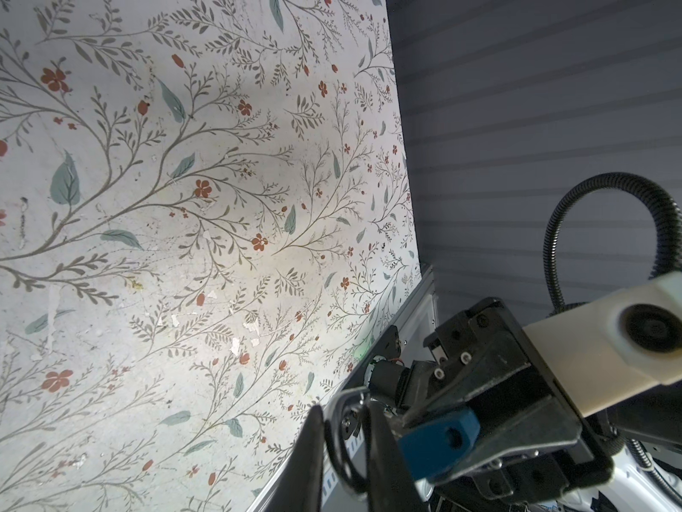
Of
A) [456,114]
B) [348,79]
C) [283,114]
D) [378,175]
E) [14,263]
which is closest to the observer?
[14,263]

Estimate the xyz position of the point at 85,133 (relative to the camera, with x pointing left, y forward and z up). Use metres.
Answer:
(0.173, 0.196, 0.078)

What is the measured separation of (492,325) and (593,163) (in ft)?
1.469

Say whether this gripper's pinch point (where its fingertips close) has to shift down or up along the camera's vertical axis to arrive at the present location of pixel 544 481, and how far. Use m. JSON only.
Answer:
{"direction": "down", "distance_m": 0.062}

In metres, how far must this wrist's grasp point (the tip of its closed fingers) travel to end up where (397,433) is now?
0.033

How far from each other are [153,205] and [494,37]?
0.541m

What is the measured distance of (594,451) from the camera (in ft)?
0.481

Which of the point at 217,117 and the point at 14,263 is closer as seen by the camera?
the point at 14,263

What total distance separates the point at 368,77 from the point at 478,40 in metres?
0.198

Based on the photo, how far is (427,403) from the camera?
0.418 feet

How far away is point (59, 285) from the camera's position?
7.50 inches

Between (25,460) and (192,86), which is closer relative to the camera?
(25,460)

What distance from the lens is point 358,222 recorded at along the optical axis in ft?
1.479

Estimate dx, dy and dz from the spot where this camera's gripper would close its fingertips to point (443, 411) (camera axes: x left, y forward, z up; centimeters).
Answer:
(-4.5, 3.1, -1.3)

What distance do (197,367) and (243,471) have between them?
133 mm

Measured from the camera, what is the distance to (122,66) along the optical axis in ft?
0.687

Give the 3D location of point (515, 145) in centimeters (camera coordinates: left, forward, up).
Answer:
(-30.4, 49.7, 18.0)

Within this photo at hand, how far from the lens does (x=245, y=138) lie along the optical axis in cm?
28.9

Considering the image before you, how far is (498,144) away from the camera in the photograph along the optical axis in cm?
51.2

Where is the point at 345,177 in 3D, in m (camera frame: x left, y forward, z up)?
(-0.007, 0.421, 0.108)

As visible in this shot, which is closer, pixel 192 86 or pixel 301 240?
pixel 192 86

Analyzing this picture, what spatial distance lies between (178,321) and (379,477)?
0.783ft

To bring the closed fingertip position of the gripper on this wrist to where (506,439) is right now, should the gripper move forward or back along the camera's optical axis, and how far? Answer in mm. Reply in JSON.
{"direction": "forward", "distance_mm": 30}

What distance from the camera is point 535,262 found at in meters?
0.556

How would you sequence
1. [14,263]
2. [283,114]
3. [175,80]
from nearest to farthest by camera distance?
1. [14,263]
2. [175,80]
3. [283,114]

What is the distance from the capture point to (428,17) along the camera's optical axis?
1.636 ft

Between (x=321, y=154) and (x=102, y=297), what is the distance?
26.9 cm
